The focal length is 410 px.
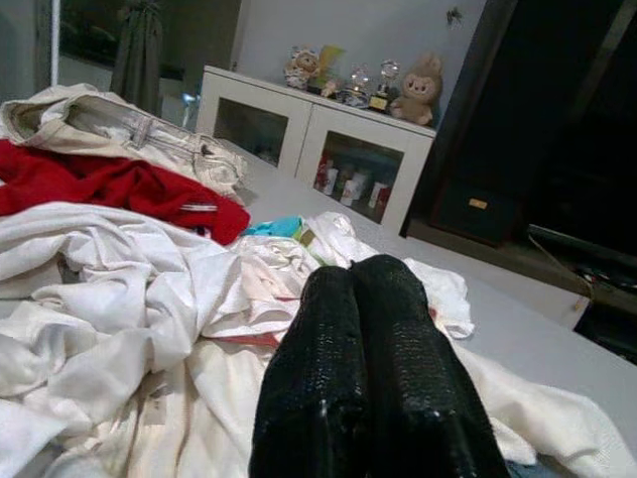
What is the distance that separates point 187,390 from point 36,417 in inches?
3.39

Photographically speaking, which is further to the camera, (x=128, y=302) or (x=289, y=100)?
(x=289, y=100)

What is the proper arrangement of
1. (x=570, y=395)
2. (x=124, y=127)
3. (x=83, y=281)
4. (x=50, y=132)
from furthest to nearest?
1. (x=124, y=127)
2. (x=50, y=132)
3. (x=570, y=395)
4. (x=83, y=281)

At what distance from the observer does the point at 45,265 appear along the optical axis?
344 mm

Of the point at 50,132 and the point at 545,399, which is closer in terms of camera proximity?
the point at 545,399

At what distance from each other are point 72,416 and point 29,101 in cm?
51.7

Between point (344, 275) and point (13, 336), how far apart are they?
0.912 ft

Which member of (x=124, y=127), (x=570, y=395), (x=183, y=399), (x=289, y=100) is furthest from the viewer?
(x=289, y=100)

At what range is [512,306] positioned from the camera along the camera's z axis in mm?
639

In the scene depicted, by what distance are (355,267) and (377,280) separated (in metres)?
0.012

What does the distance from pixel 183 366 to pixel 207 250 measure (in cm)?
10.5

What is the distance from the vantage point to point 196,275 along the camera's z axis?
333mm

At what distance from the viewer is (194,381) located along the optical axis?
279 millimetres

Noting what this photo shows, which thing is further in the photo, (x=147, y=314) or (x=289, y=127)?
(x=289, y=127)

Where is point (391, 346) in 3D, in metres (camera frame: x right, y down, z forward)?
(0.012, 0.017, 0.065)

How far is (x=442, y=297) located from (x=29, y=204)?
0.526 metres

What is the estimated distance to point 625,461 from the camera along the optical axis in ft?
1.097

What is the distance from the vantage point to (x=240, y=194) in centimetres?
79.0

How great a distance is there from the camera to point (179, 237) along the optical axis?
36.7cm

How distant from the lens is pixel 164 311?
11.56 inches

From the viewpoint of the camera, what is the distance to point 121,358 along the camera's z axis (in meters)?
0.257

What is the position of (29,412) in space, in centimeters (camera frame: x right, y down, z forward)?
(-16.3, 9.8, 23.1)

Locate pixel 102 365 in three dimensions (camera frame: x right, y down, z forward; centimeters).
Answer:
(-13.5, 7.9, 25.4)
